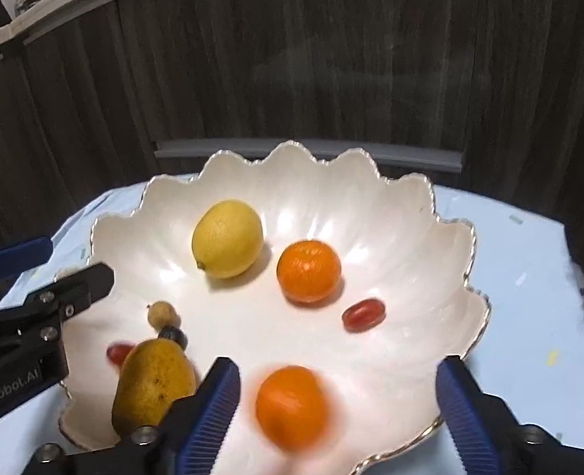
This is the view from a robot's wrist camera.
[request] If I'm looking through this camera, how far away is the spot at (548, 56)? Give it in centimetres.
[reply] ~36.3 cm
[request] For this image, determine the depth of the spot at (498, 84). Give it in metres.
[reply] ~0.422 m
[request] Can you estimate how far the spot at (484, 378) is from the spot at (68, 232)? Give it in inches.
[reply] ~17.4 in
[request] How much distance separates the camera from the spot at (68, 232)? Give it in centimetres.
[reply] ~37.8 cm
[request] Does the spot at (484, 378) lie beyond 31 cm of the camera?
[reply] Nope
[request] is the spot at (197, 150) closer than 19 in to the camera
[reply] Nope
